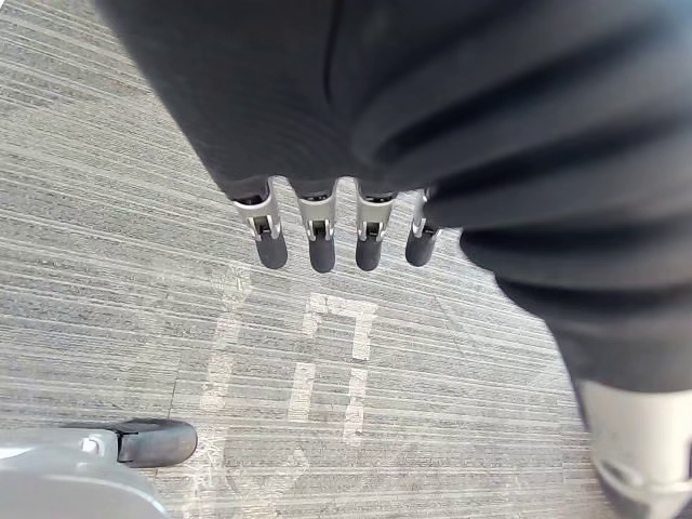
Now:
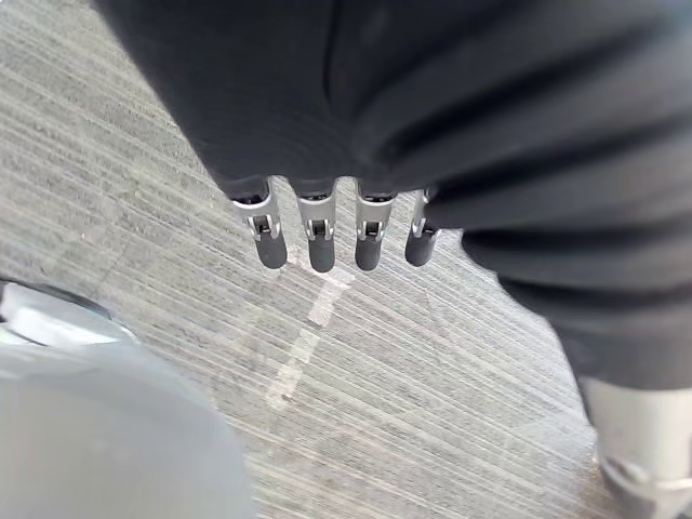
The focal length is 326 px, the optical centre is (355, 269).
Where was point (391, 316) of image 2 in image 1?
[416, 328]
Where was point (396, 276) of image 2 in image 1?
[408, 291]
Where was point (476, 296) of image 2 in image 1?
[474, 286]
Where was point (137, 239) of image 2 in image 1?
[189, 344]
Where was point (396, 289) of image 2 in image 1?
[412, 303]
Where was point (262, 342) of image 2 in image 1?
[324, 393]
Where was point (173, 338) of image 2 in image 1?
[252, 421]
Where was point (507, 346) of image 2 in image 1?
[507, 319]
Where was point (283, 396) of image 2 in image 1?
[356, 432]
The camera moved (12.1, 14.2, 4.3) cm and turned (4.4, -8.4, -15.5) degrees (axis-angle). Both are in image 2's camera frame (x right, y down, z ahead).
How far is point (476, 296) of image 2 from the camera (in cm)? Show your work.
Match in image 1: (474, 286)
Lens distortion: small
Without the rotation = (474, 286) rotated by (-4.4, 8.4, 15.5) degrees = (519, 354)
Shift in y = 354 - 296 = 58 px
Pixels from centre = 354 - 269 = 85 px
Depth = (focal length · move down - pixels from centre · move ahead) / shift = (326 · 14.2 - 85 · 4.3) / 58 = (4629.2 - 365.5) / 58 = 4263.7 / 58 = 73.5 cm
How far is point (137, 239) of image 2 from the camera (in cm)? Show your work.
Match in image 1: (189, 344)
Lens distortion: small
Without the rotation = (189, 344) rotated by (-4.4, 8.4, 15.5) degrees = (227, 326)
Shift in x = 227 - 137 = 90 px
Pixels from centre = 227 - 355 = -128 px
Depth = (focal length · move right - pixels from centre · move ahead) / shift = (326 · 12.1 - (-128) · 4.3) / 90 = (3944.6 - (-550.4)) / 90 = 4495 / 90 = 49.9 cm
